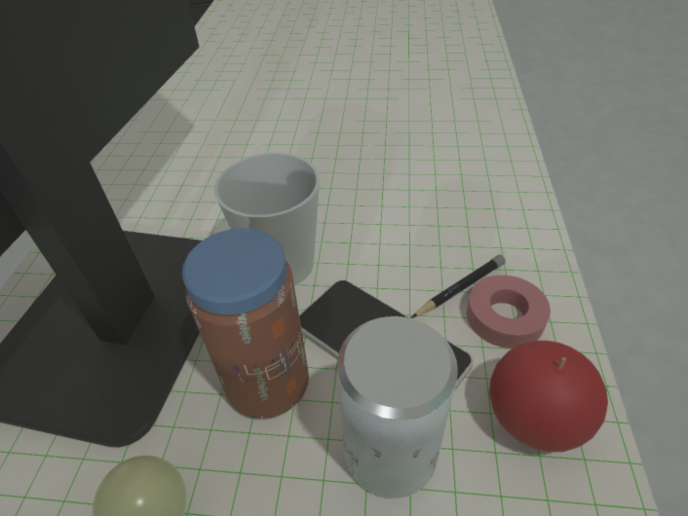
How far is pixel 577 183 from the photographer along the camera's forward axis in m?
1.55

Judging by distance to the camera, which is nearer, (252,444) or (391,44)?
(252,444)

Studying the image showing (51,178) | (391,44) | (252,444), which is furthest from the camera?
(391,44)

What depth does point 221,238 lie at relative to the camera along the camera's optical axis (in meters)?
0.32

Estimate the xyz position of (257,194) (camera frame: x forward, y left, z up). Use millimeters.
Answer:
(475, 83, 61)

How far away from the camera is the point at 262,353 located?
1.043 ft

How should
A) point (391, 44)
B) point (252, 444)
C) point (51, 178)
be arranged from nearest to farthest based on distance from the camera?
point (51, 178) → point (252, 444) → point (391, 44)

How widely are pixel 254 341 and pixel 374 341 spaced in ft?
0.25

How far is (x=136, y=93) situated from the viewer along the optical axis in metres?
0.44

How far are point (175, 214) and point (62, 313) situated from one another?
16.3cm

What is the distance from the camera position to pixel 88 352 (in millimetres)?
419

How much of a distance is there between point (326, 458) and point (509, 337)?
17.5 centimetres

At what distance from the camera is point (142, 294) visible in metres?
0.44

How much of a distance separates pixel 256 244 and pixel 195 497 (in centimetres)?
18.5

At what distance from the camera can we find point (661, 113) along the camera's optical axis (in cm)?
180.3

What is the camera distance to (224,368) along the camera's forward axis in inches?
13.09

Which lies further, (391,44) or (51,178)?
(391,44)

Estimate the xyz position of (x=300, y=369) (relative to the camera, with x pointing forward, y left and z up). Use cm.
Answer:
(36.6, 3.2, -8.3)

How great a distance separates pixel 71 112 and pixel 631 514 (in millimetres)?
478

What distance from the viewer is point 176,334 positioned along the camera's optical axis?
0.43 meters

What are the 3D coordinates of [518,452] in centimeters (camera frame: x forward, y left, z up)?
(35.8, -12.5, -13.9)

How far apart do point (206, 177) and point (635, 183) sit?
4.609 ft
